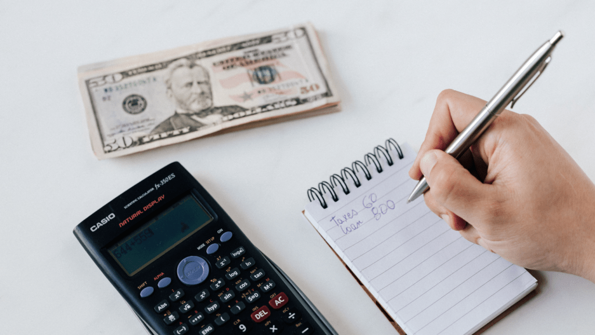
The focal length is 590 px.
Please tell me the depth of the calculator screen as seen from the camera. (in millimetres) Roughly 352 millimetres from the viewpoint.
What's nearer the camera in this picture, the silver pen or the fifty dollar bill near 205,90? That would be the silver pen.
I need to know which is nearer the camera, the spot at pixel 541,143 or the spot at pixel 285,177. Should be the spot at pixel 541,143.
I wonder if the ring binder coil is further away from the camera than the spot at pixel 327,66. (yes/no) No.
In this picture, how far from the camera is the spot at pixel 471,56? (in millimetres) 427 millimetres.
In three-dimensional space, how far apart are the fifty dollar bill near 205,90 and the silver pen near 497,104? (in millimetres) About 209 millimetres.
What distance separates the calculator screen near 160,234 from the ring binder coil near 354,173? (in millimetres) Straight line: 124 millimetres.
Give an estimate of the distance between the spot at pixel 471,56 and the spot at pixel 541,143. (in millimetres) Approximately 124 millimetres.
